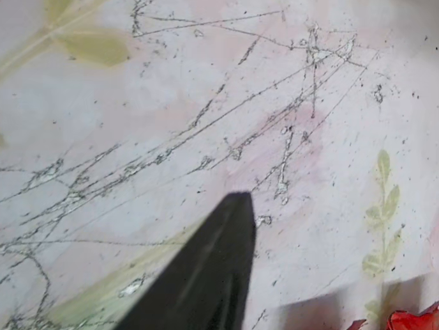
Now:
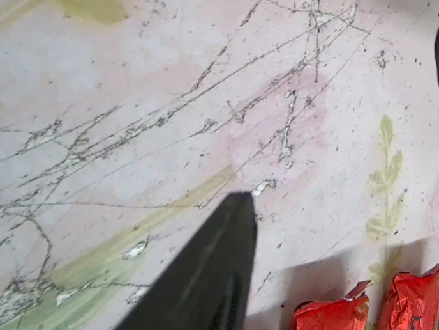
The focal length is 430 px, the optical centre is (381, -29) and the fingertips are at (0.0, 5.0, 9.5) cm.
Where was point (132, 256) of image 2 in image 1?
[128, 293]
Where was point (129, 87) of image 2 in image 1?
[129, 126]
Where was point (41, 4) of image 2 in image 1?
[48, 48]
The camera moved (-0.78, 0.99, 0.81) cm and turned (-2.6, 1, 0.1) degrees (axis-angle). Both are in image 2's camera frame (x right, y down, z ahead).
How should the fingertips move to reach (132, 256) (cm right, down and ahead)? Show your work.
In image 1: (128, 293)
Lens distortion: small, but non-square pixels can throw off triangulation
Depth by eye ~ 20.1 cm
Right of the camera ~ -11.6 cm
Down from the camera ~ 12.5 cm
Offset = (right, down, depth) - fingertips = (-11.6, 12.5, 20.1) - (0.0, 5.0, 9.5) = (-11.6, 7.5, 10.6) cm
Would the fingertips close on that exact spot? no
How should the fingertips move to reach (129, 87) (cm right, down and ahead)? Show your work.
In image 1: (129, 126)
Lens distortion: small, but non-square pixels can throw off triangulation
Depth by eye ~ 19.8 cm
Right of the camera ~ -11.6 cm
Down from the camera ~ 5.0 cm
Offset = (right, down, depth) - fingertips = (-11.6, 5.0, 19.8) - (0.0, 5.0, 9.5) = (-11.6, 0.0, 10.3) cm
Would the fingertips close on that exact spot? no
